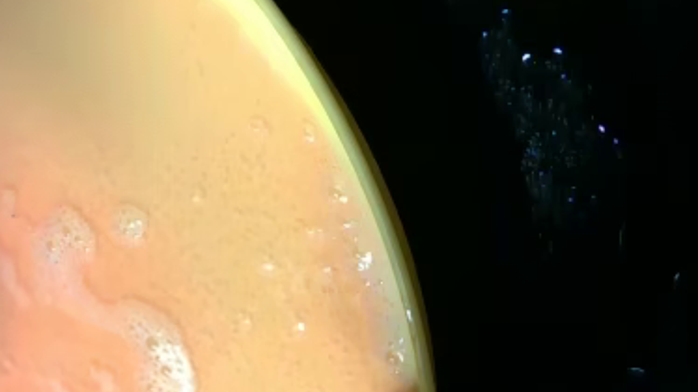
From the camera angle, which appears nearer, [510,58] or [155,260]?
[510,58]

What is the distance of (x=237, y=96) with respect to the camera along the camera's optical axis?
10.2cm

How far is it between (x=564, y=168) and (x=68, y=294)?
0.100 m

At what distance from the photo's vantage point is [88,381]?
0.421 feet

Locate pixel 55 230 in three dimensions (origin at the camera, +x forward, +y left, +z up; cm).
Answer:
(12.6, 5.8, -0.7)

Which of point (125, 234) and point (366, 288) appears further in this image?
point (125, 234)

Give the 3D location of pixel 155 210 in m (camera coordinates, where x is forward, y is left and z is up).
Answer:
(0.114, 0.035, -0.003)

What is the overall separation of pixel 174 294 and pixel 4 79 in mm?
53

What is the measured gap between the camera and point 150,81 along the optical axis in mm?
110

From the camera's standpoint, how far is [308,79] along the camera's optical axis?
0.093 m

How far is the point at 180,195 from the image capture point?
111 millimetres

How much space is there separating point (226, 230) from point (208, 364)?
0.027m

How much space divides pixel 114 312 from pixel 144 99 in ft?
0.140

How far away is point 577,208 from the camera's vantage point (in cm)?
8.4

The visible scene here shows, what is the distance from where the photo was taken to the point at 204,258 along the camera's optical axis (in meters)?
0.111

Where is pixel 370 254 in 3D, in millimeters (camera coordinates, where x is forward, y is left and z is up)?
(95, -4, -9)

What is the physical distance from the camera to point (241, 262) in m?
0.108

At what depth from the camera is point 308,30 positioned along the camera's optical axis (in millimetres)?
99

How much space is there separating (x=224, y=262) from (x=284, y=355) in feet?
0.064
